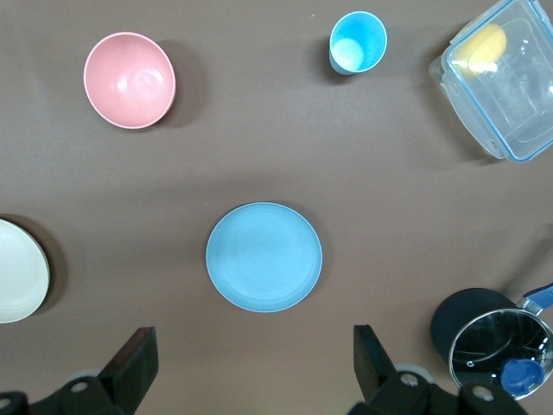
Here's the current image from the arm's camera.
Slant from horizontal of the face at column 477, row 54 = 9°
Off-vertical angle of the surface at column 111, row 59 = 45°
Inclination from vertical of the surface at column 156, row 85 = 82°
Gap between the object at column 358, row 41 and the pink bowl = 23.4 cm
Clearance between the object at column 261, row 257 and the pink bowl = 18.8 cm
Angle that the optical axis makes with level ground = 79°
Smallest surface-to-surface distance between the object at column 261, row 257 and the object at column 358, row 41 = 22.5 cm
